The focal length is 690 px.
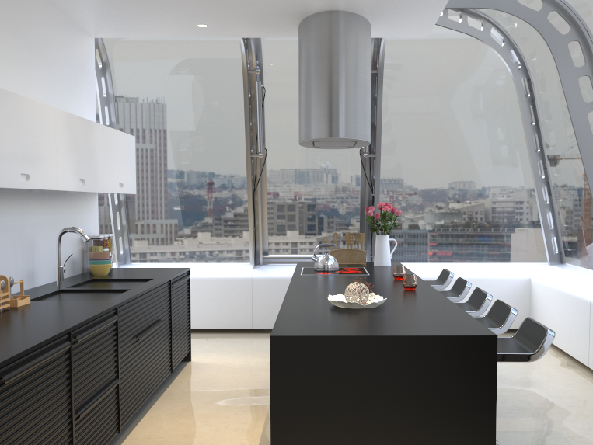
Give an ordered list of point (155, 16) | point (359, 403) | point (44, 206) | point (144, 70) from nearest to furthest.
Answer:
point (359, 403)
point (44, 206)
point (155, 16)
point (144, 70)

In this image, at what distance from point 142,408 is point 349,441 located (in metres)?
2.27

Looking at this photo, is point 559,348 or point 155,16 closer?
point 155,16

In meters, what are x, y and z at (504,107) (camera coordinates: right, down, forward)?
(2.25, -1.24, 7.42)

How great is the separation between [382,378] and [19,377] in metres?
1.50

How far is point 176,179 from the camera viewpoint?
780 cm

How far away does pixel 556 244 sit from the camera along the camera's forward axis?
782 centimetres

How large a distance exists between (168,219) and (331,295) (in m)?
4.30

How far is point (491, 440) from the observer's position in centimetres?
301

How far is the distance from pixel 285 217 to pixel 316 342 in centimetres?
491

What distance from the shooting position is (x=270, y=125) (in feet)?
24.8

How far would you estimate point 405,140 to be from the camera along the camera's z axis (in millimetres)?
7568

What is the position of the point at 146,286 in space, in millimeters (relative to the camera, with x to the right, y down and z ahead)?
(-1055, 450, 4887)

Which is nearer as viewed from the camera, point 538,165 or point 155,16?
point 155,16

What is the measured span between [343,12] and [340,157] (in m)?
2.52

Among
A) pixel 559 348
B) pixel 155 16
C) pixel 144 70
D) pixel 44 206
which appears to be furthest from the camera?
pixel 144 70

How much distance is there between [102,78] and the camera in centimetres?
740

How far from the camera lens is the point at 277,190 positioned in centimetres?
780

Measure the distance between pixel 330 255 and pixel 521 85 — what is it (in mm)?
2903

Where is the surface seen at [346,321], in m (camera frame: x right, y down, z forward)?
(0.25, 0.49, 3.39)

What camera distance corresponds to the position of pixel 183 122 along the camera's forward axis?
7598 millimetres

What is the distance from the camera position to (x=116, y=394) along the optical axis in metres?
4.01

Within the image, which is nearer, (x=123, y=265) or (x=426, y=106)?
(x=426, y=106)
